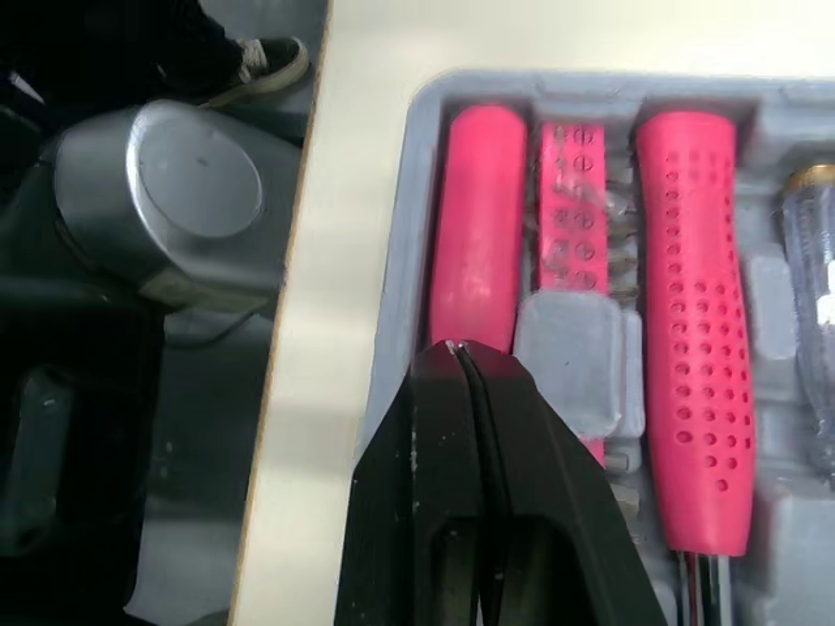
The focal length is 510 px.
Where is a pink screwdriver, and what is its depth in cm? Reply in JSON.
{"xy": [699, 398], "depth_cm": 10.6}
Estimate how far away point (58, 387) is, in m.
0.164
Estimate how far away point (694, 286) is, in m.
0.112
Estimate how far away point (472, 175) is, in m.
0.119
